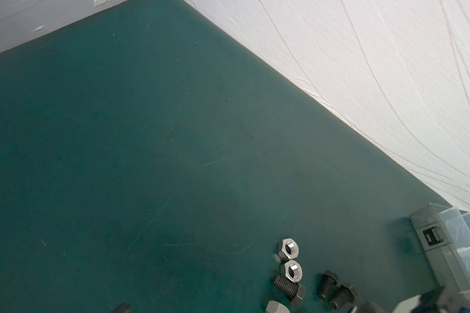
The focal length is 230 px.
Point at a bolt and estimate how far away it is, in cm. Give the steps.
Pixel: (330, 278)
Edge pixels: (323, 299), (332, 272)
Apparent size = √((332 - 323)² + (299 - 272)²) = 28 px
True size ≈ 3.4 cm
Depth = focal length × true size / apparent size = 230 × 3.4 / 28 = 27.9 cm
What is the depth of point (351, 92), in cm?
49.8
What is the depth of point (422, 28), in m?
0.388
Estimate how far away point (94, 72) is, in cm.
29.2
